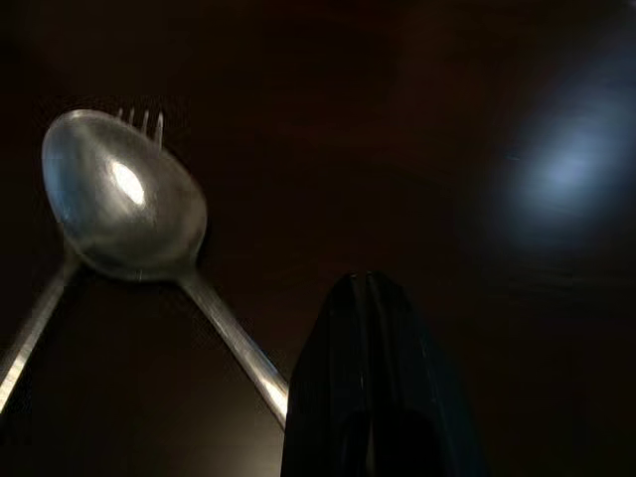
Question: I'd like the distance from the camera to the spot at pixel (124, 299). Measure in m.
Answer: around 0.127 metres

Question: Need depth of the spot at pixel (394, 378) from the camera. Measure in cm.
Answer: around 6.9 centimetres

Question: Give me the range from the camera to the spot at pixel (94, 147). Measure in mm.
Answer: around 131 millimetres

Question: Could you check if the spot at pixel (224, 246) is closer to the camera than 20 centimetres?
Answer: yes

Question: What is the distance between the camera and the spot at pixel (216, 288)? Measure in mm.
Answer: around 127 millimetres

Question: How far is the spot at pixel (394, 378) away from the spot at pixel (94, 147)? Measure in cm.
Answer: around 12.0 centimetres

